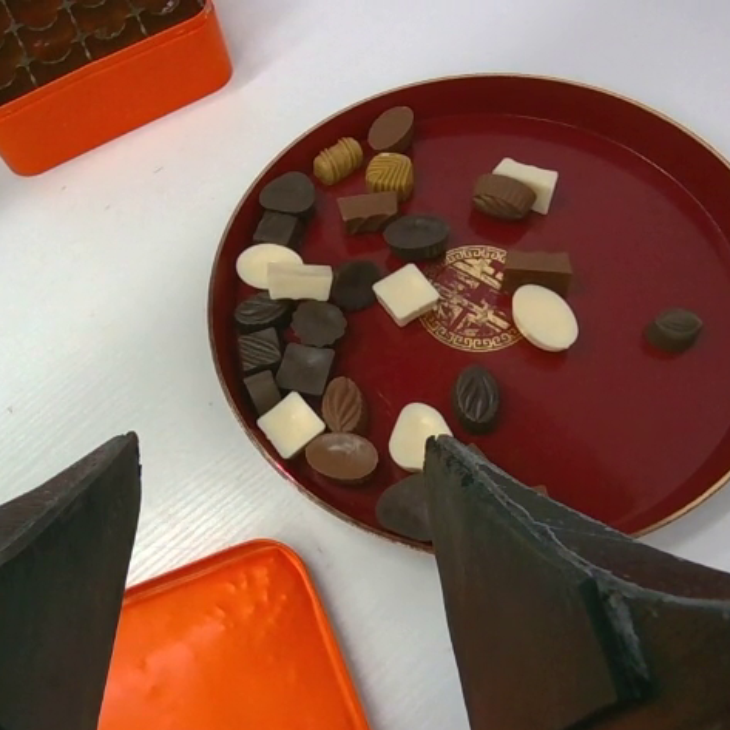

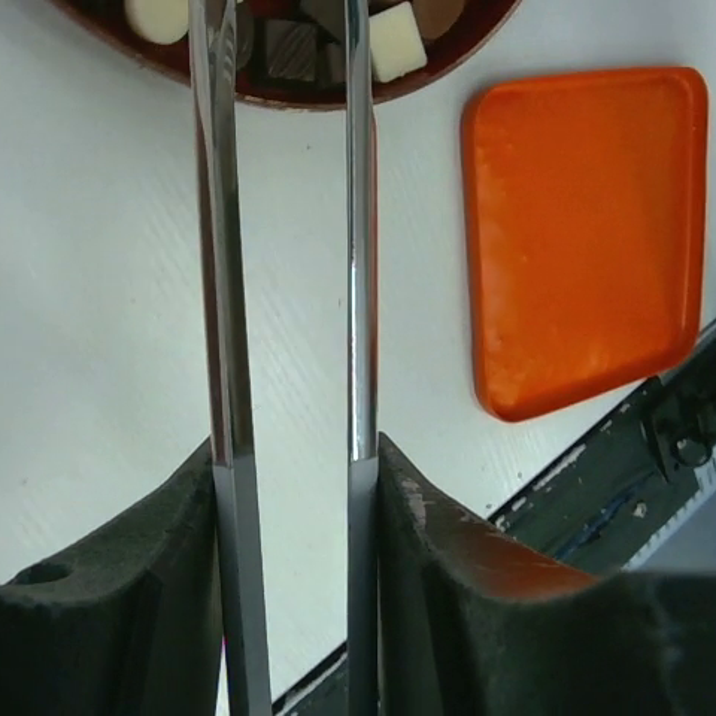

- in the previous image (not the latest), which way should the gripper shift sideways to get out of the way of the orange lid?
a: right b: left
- a
